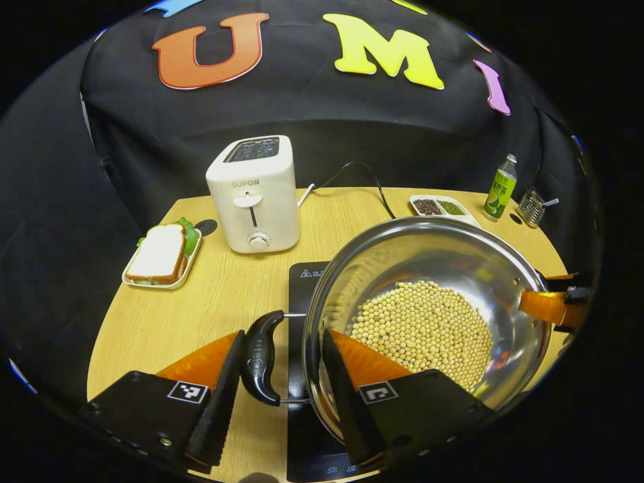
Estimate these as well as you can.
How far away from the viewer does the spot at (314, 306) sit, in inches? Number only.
5.4

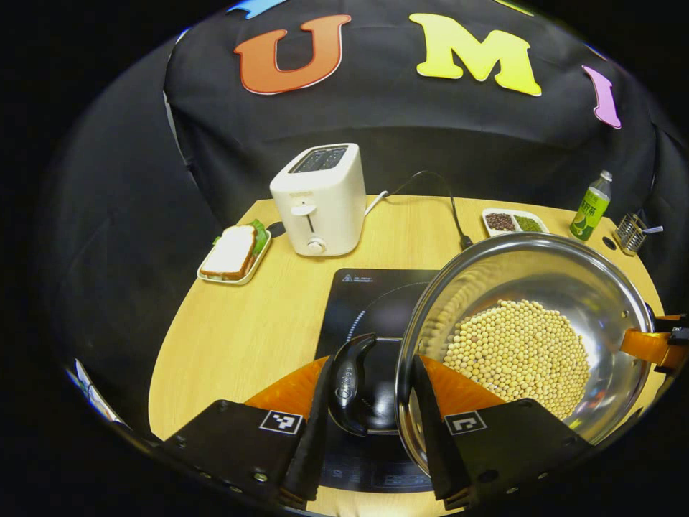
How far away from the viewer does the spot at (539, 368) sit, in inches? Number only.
5.0

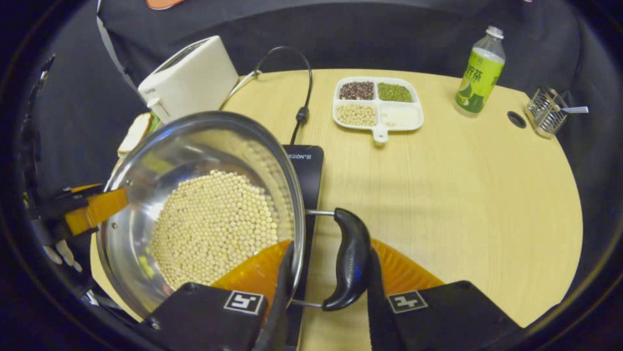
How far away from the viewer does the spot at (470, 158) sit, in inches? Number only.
10.5

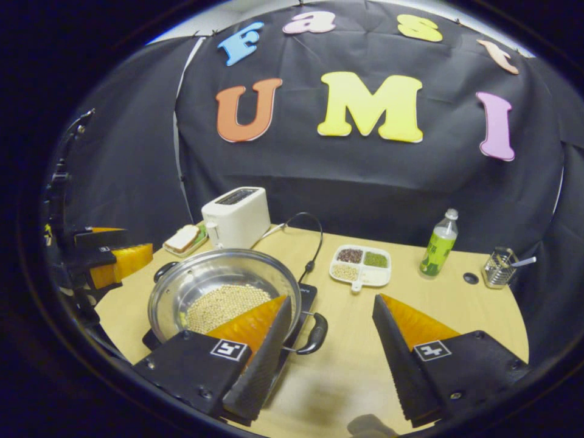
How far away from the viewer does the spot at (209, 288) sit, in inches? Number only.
13.3

